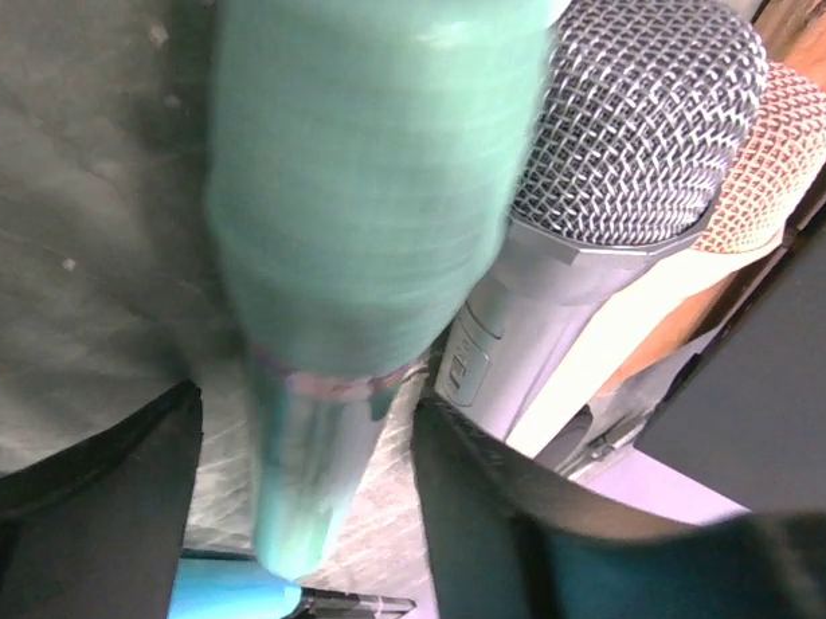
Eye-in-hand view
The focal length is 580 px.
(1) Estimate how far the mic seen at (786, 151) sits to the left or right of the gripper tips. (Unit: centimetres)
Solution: 10.4 centimetres to the right
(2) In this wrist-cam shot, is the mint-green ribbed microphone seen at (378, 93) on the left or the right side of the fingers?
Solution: right
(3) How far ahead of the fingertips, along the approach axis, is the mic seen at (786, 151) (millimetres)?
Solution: 28 millimetres
